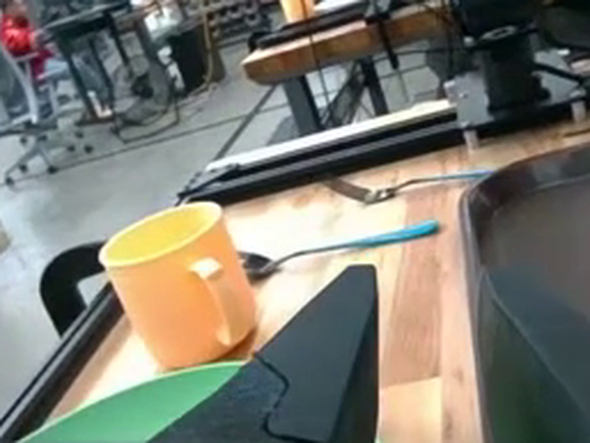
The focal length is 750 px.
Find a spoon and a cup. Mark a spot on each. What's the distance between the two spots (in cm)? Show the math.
Spoon: at (423, 228), depth ~ 59.3 cm
Cup: at (173, 265), depth ~ 47.8 cm
Offset in the image plane ~ 16.9 cm
Depth offset = 59.3 - 47.8 = 11.5 cm
Total distance = sqrt(offset in the image plane**2 + depth offset**2) = sqrt(16.9**2 + 11.5**2) = 20.4 cm
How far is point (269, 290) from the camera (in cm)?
58.5
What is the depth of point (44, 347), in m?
2.714
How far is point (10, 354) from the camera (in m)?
2.767
